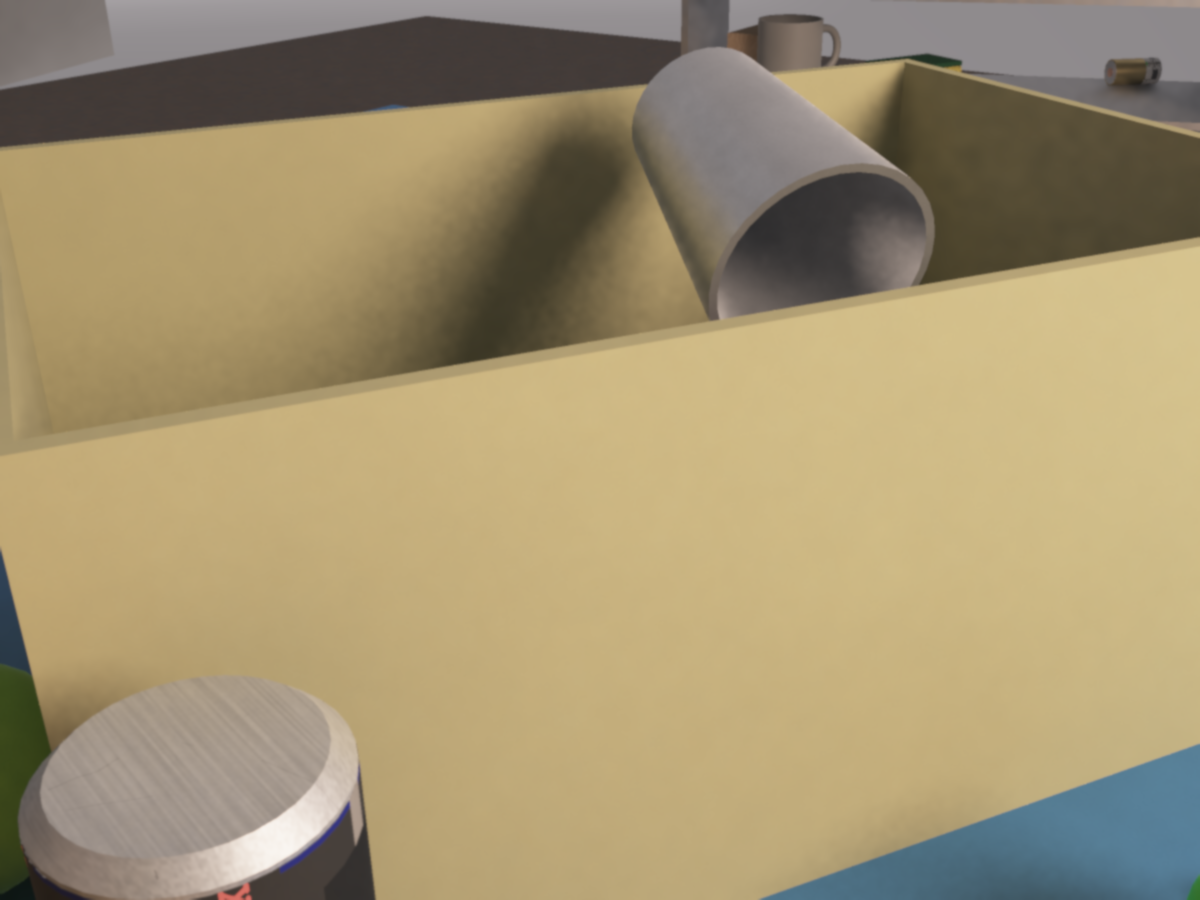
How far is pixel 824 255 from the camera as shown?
0.463 metres

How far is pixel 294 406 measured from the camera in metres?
0.247

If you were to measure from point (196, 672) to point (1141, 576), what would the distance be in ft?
0.850

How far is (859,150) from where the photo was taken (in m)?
0.402

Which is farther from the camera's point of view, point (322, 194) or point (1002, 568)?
point (322, 194)

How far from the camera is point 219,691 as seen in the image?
8.91 inches

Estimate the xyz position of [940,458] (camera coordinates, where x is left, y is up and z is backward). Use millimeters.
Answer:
(-84, -2, -321)

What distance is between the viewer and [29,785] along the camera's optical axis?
0.210 metres

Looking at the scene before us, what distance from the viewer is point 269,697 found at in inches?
8.84

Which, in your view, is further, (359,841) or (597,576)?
(597,576)

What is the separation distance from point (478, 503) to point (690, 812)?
0.375 feet

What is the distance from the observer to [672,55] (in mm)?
5171

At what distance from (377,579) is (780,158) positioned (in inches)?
7.89

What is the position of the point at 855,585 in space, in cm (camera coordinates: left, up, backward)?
(-6.4, -3.4, -32.7)

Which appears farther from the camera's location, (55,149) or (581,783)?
(55,149)

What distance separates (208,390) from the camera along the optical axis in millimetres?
503

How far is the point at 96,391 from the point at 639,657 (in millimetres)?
275

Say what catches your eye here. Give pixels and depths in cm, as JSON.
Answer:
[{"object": "cup", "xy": [752, 157], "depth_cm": 40.5}]
